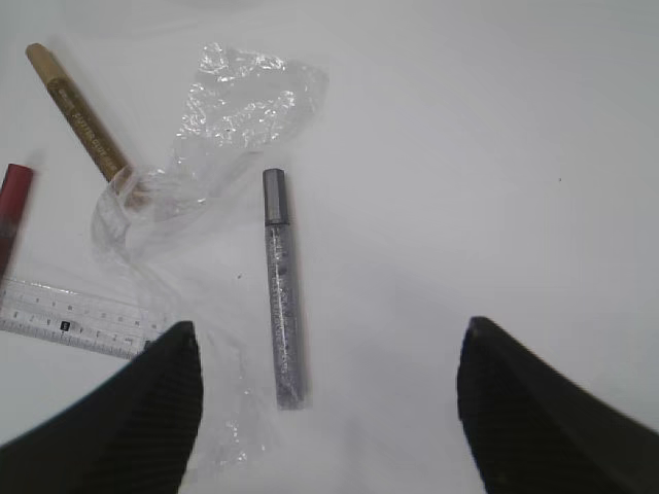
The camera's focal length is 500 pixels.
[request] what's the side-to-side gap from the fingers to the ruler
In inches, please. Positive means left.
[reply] 5.6
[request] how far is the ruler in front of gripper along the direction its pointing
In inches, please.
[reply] 5.8
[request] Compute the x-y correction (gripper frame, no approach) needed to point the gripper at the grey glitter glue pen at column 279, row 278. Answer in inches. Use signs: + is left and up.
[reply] [0.9, -2.5]
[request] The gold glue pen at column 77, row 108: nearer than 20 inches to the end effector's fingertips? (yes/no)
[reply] yes
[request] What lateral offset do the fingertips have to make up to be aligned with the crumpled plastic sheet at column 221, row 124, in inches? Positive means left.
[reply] 2.3
